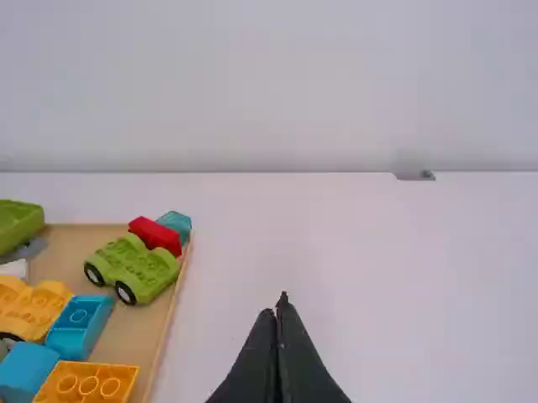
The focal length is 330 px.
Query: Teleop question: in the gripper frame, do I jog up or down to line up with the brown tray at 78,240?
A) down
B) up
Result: A
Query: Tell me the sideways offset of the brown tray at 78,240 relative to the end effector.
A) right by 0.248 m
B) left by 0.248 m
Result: B
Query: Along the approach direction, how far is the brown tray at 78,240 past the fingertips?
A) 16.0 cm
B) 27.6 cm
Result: B
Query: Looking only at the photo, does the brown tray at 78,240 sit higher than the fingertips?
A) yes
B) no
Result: A
